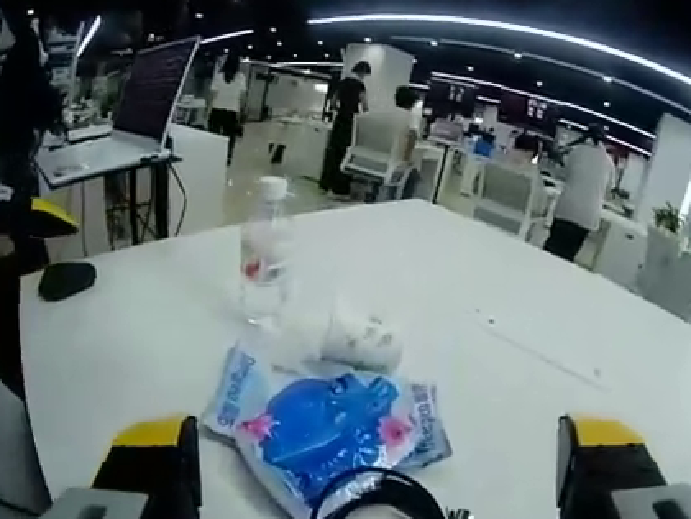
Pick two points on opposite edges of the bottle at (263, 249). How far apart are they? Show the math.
Actual size: about 5.5 cm
Edge pixels: (242, 249), (290, 251)
Size in the image = sqrt((290 - 242)^2 + (251 - 249)^2) = 48 px
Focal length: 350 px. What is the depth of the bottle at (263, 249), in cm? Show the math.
Depth = focal length * actual size / size in the image = 350 * 5.5 / 48 = 40.1 cm
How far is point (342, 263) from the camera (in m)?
0.622
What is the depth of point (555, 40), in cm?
356.1
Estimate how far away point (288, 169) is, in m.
4.770
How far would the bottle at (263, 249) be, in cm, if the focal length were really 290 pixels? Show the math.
Depth = focal length * actual size / size in the image = 290 * 5.5 / 48 = 33.2 cm
